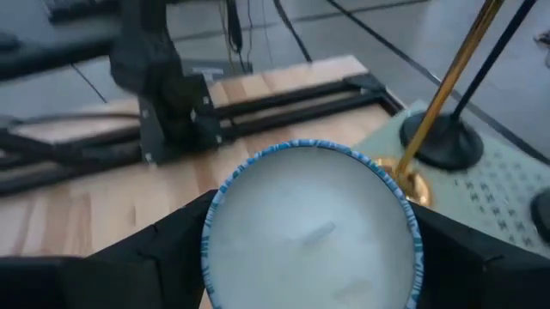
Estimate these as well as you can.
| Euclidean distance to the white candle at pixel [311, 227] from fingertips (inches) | 1.0 |
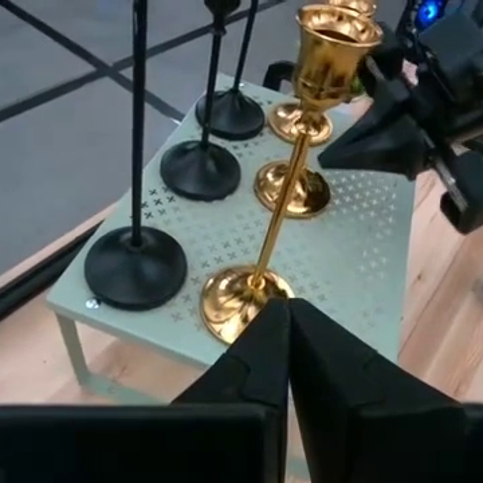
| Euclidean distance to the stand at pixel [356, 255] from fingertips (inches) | 9.8 |
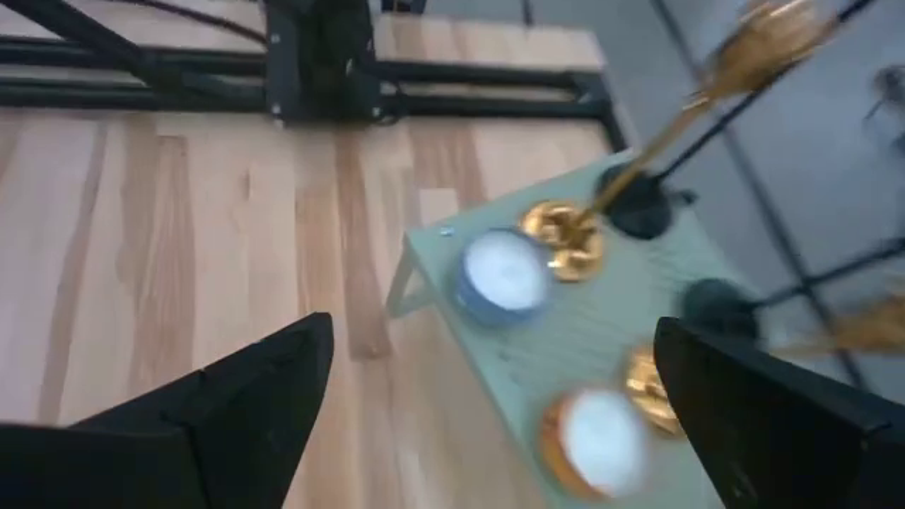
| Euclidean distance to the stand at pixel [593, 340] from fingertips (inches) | 8.8 |
